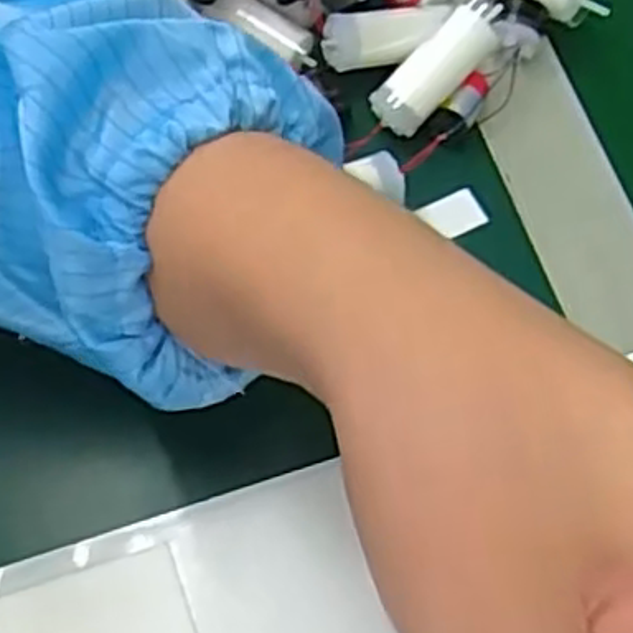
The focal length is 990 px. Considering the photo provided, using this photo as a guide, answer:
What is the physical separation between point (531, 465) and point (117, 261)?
9.8cm

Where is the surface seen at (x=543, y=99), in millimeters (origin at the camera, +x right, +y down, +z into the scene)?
(87, -83, 388)

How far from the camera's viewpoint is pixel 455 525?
17.6cm

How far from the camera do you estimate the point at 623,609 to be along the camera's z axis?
0.567ft

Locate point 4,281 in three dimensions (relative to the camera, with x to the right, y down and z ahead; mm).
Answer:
(-81, -9, 253)

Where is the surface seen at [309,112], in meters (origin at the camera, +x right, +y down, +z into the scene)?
(-0.002, -0.052, 0.253)

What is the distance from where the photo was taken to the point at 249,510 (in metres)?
0.322

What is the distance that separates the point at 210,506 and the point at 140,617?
0.041 m

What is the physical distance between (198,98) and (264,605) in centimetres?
16.6

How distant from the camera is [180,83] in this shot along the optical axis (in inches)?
8.74

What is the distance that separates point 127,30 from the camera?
0.703 feet

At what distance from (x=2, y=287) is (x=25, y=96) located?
6.6 centimetres

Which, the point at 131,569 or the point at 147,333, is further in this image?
the point at 131,569

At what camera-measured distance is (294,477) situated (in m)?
0.329

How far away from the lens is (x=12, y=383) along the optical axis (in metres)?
0.334

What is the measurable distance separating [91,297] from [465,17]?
20.3 centimetres

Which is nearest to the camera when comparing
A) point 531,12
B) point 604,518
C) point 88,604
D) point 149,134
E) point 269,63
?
point 604,518

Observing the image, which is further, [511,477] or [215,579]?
[215,579]

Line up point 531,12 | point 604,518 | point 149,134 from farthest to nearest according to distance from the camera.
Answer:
point 531,12 > point 149,134 > point 604,518

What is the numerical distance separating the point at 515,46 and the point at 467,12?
0.033m

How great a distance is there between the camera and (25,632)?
1.002ft

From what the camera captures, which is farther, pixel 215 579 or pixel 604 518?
pixel 215 579

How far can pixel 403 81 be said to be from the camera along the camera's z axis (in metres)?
0.362
